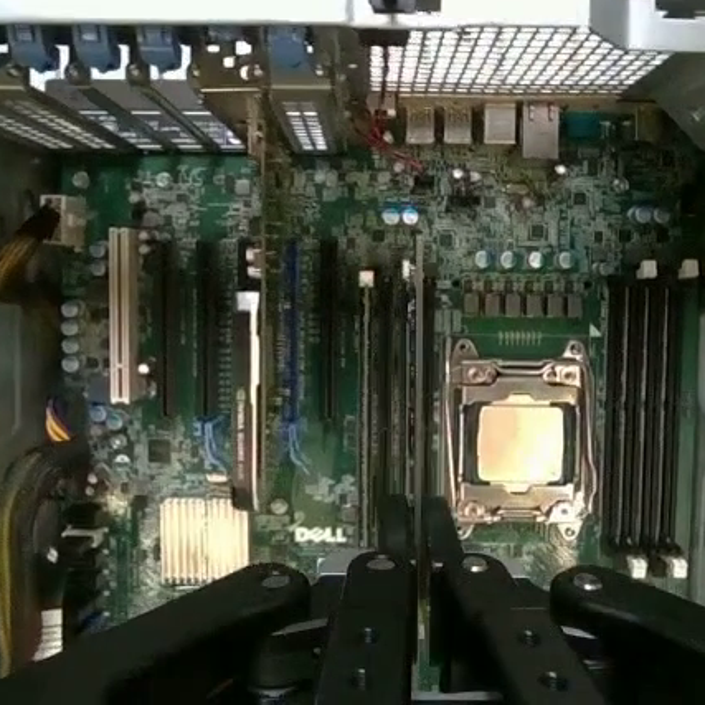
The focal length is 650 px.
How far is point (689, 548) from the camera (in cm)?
33.1
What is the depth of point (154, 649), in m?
0.082
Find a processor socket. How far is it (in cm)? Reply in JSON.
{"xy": [520, 461], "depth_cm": 32.4}
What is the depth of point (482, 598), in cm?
9.5
